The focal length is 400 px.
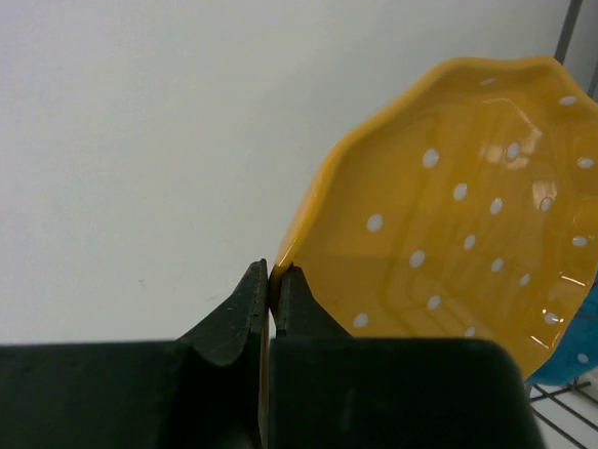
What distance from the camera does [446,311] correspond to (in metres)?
0.198

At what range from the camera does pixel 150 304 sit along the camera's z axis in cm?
35.6

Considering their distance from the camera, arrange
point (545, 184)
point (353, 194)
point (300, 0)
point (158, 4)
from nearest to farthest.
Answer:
point (353, 194) < point (545, 184) < point (158, 4) < point (300, 0)

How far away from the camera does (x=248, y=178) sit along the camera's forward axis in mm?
354

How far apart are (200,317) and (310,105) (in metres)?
0.219

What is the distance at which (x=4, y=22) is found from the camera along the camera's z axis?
10.35 inches

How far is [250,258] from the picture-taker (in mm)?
377

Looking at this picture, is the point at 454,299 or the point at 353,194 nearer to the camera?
the point at 353,194

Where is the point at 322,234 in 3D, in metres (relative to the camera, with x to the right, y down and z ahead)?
(0.009, 0.004, 0.154)

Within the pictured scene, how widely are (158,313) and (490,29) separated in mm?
419

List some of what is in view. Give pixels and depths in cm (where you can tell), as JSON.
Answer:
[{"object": "orange dotted scalloped plate", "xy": [459, 242], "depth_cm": 19.1}, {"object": "teal dotted scalloped plate", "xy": [588, 336]}]

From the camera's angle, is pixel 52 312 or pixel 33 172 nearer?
pixel 33 172

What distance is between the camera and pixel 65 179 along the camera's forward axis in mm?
305

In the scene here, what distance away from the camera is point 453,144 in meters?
0.173

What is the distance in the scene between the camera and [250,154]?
0.349 m

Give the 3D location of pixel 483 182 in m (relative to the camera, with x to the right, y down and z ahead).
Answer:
(0.087, -0.020, 0.189)

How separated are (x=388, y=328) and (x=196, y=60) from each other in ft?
0.815

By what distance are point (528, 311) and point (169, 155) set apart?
0.902 ft
